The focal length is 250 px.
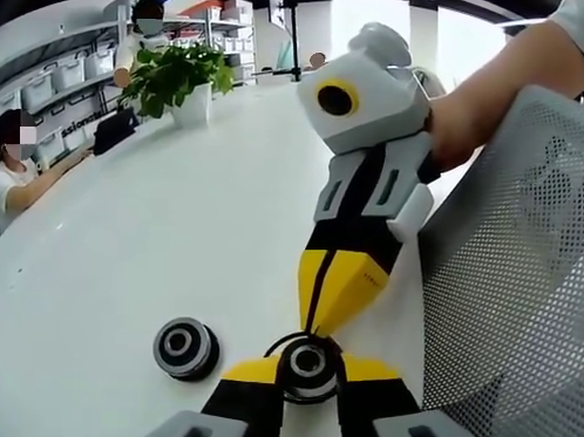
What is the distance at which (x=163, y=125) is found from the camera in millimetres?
854

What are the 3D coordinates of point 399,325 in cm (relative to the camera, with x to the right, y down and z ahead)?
(7.2, 7.2, 14.6)

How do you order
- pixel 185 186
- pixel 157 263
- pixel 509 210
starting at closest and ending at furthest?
pixel 509 210
pixel 157 263
pixel 185 186

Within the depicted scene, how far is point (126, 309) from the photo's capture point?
0.176m

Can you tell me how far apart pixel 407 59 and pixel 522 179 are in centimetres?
12.2

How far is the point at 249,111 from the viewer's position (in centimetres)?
76.7

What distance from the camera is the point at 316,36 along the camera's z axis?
3.701m

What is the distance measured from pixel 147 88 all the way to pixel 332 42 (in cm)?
438.4

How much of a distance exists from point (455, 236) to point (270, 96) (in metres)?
1.042

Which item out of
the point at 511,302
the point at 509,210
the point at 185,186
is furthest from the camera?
the point at 185,186

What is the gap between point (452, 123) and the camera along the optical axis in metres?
0.160

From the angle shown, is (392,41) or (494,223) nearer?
(392,41)

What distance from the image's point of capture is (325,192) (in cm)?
17.6

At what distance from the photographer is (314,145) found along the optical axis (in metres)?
0.423

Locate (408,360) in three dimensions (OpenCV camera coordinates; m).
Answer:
(0.071, 0.088, 0.124)

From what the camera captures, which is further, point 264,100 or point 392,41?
point 264,100

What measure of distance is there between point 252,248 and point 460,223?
188 mm

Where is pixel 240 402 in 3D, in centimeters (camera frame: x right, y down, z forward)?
(-1.8, 5.8, 6.3)

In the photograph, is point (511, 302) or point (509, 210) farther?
point (509, 210)

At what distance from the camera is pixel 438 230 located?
0.679 feet

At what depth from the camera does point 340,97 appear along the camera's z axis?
0.140 metres

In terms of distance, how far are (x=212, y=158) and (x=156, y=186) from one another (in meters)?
0.113

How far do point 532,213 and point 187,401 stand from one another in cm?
26.2
